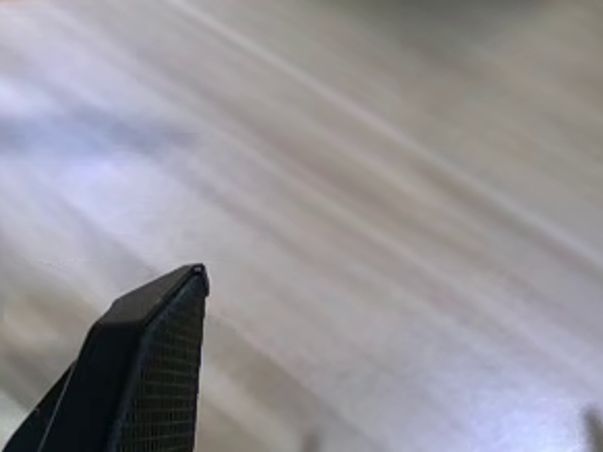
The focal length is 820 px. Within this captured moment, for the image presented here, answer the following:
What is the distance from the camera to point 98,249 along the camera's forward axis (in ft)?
0.886

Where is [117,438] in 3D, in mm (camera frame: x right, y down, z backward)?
(-19, 23, -89)

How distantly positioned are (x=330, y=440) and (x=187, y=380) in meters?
0.122

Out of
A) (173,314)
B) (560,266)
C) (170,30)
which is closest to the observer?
(173,314)

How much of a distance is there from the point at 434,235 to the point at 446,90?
0.164 feet

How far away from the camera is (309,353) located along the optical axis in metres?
0.241

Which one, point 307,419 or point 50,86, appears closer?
point 307,419

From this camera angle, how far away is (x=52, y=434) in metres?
0.089

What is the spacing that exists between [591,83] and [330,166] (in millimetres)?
87

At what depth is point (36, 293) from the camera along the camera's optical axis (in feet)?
0.886

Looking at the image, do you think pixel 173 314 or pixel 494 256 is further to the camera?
pixel 494 256

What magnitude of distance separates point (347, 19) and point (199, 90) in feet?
0.182

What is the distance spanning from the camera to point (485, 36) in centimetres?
26.5

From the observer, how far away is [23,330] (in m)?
0.267

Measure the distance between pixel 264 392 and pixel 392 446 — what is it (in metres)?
0.041

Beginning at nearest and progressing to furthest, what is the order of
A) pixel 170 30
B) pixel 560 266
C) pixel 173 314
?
pixel 173 314
pixel 560 266
pixel 170 30

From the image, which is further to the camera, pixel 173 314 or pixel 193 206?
pixel 193 206

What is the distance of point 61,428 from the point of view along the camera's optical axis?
0.295ft

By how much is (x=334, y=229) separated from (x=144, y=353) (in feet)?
0.509

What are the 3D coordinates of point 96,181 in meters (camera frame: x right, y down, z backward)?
(-0.067, -0.015, -0.280)

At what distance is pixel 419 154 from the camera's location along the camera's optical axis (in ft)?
0.837

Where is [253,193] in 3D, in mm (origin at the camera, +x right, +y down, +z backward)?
(-15, -10, -264)

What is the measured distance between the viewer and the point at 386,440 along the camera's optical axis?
0.745 feet
